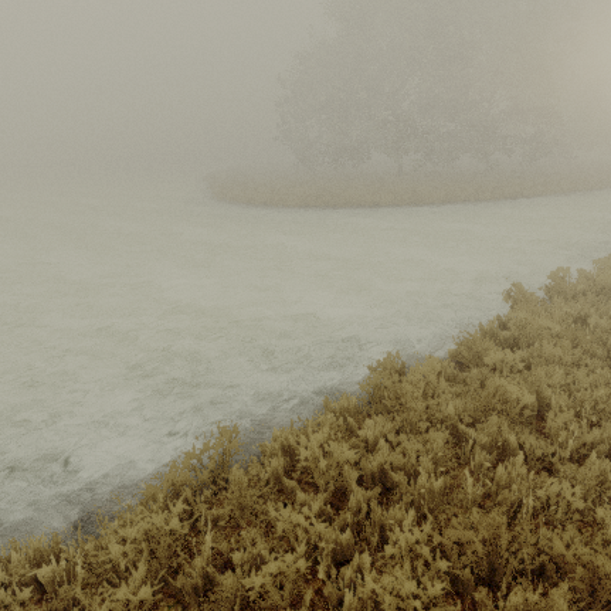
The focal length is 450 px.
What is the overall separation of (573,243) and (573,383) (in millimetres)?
11043

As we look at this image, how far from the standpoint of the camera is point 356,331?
881 cm

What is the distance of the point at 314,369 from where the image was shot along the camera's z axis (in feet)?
23.9

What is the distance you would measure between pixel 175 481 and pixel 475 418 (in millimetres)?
3300

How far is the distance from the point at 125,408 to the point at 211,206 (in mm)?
21398

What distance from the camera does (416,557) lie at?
133 inches

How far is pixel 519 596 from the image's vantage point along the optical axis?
281 cm

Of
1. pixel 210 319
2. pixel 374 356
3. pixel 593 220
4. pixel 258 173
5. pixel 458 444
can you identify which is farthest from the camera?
pixel 258 173

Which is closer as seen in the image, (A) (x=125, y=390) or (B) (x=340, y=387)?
(B) (x=340, y=387)

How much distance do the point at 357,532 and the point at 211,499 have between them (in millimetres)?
1314

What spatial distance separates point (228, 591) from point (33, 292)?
11.8 metres

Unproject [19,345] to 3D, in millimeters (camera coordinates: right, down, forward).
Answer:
(-5478, 770, 9497)

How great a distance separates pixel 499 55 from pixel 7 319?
3309cm

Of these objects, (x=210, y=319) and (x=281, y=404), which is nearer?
(x=281, y=404)

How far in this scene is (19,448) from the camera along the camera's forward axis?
604 centimetres

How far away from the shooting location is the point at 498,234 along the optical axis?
1681 centimetres

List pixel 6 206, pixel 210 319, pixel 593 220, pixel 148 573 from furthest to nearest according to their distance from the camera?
pixel 6 206 → pixel 593 220 → pixel 210 319 → pixel 148 573

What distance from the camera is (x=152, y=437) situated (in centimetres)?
597

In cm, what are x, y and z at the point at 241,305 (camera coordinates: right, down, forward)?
(-145, 0, 1101)

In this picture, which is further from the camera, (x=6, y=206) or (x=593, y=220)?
(x=6, y=206)

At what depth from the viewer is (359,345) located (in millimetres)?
8078
